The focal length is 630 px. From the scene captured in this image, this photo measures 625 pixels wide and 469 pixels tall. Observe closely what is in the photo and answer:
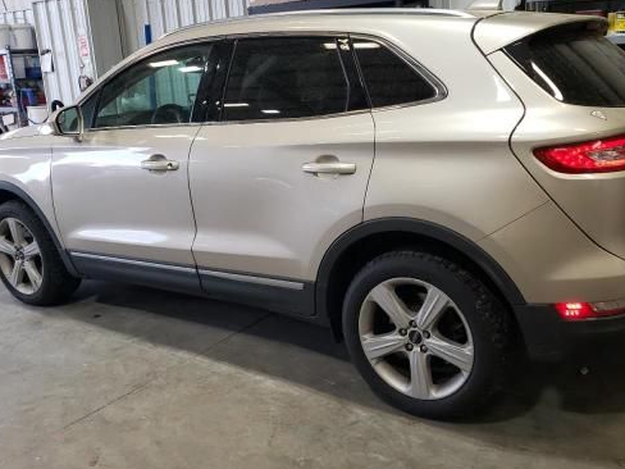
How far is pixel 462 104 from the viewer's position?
2.18 metres

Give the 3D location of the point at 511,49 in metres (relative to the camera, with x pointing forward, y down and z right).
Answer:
(2.16, -0.65, 0.70)

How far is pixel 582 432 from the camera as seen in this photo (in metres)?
2.35

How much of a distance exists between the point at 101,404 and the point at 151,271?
2.38 feet

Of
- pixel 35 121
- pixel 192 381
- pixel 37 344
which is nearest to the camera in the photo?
pixel 192 381

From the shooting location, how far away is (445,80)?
2241mm

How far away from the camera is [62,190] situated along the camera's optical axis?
3.51 m

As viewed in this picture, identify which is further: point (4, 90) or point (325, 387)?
point (4, 90)

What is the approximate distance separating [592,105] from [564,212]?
0.38m

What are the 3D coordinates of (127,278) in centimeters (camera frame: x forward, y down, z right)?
(342, 24, -100)

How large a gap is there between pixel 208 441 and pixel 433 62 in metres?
1.67

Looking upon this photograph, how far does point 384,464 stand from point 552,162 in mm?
1197

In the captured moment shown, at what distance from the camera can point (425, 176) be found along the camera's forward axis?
87.4 inches

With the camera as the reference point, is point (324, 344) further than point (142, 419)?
Yes

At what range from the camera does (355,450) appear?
7.69ft

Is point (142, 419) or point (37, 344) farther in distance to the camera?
point (37, 344)

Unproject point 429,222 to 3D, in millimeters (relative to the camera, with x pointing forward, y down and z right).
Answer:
(2225, -44, 417)

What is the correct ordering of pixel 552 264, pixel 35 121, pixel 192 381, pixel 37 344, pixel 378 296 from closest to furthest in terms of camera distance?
1. pixel 552 264
2. pixel 378 296
3. pixel 192 381
4. pixel 37 344
5. pixel 35 121

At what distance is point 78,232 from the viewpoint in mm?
3522

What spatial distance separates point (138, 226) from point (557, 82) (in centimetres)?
210

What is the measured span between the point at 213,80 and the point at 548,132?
1606 millimetres

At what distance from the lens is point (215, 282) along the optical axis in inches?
118

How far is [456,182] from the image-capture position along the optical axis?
7.06 feet
